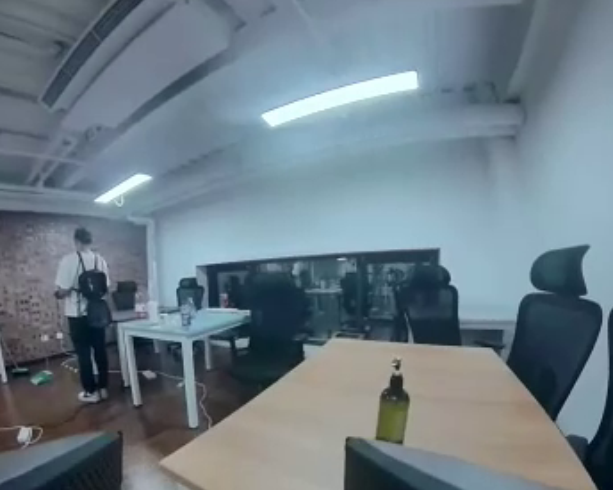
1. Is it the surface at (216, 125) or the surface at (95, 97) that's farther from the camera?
The surface at (216, 125)
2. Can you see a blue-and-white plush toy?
No
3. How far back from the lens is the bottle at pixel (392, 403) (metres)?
0.4 m
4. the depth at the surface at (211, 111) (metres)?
2.2 m
